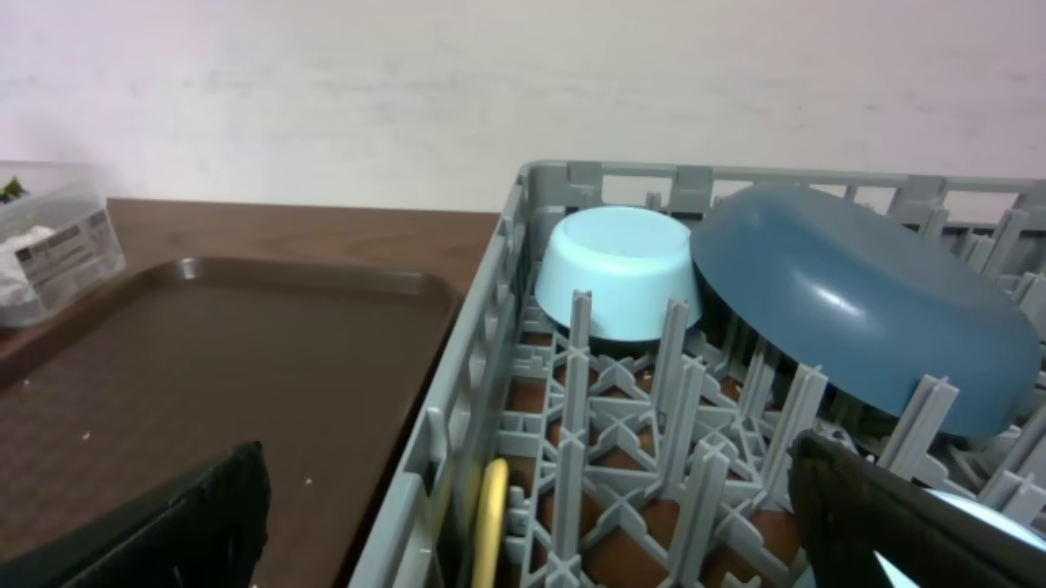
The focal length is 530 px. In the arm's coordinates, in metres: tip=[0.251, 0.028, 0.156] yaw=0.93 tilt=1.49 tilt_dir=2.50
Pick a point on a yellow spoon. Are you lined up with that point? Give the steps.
Yellow spoon: at (489, 515)
Spot straight below the gripper: below the picture
Offset right in the picture ≈ -0.017 m
Offset up in the picture ≈ 0.096 m
Picture right, in the arm's axes = (cos(yaw), sin(yaw)) = (cos(0.93), sin(0.93)) = (0.598, 0.802)
Picture up, in the arm's axes = (-sin(yaw), cos(yaw)) = (-0.802, 0.598)
Move = offset right × picture right + offset up × picture up = -0.017 × (0.598, 0.802) + 0.096 × (-0.802, 0.598) = (-0.087, 0.044) m
New position = tip + move = (0.251, 0.028) + (-0.087, 0.044) = (0.164, 0.072) m
Length of the move = √((-0.087)² + 0.044²) = 0.097 m
Lined up (within 0.02 m)? 0.097 ≥ 0.02, so no
